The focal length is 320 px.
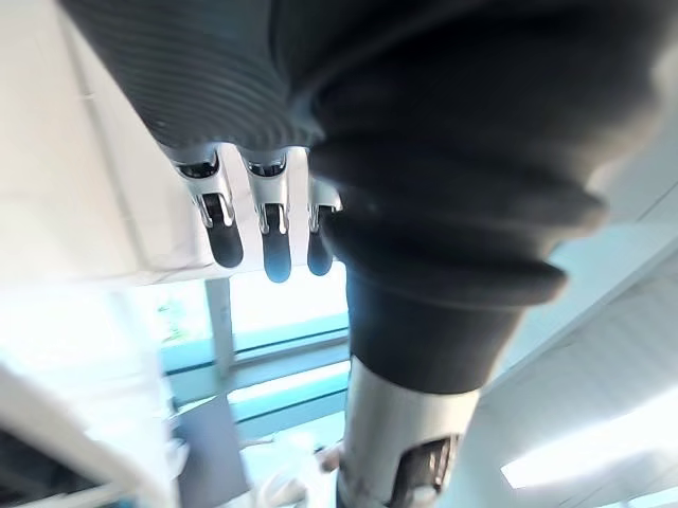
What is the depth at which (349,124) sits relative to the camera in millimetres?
59

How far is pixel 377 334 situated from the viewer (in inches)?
2.80

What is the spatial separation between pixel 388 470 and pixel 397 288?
5.2 centimetres

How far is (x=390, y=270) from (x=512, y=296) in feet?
0.078

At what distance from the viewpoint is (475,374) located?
0.071 metres

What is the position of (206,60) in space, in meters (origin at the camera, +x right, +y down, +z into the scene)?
(-0.028, -0.040, 0.064)

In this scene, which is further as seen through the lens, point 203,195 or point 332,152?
point 203,195

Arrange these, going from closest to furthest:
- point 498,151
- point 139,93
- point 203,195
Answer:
1. point 498,151
2. point 139,93
3. point 203,195

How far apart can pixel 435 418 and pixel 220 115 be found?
9.0 centimetres

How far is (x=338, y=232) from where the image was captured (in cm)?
7.0

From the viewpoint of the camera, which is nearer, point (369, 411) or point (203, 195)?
point (369, 411)

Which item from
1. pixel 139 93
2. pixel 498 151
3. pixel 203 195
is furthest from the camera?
pixel 203 195

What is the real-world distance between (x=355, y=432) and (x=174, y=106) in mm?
93

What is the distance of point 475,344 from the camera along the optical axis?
0.215 ft

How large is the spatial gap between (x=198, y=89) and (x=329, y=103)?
3.3 centimetres

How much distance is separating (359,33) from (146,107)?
2.24 inches

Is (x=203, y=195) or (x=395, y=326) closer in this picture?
(x=395, y=326)

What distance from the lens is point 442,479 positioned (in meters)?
0.089

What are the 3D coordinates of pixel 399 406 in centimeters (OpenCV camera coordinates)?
(1.2, 3.3, 7.5)

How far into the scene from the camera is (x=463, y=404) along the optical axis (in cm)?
7.7

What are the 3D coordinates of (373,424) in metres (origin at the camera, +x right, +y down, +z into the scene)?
(0.006, 0.041, 0.081)

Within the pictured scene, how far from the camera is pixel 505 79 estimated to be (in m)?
0.048

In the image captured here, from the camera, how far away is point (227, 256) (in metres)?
0.169
